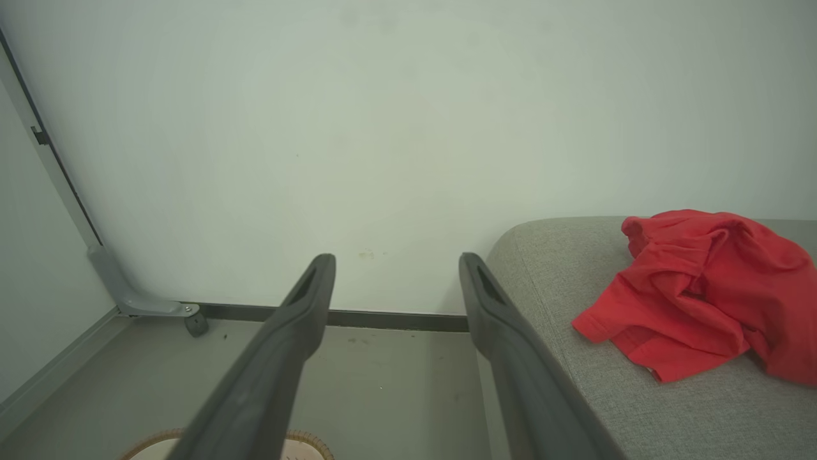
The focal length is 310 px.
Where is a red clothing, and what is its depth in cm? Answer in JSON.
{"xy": [710, 298], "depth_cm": 23.7}
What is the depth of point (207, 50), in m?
0.493
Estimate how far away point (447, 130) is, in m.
0.514
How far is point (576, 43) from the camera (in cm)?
42.8
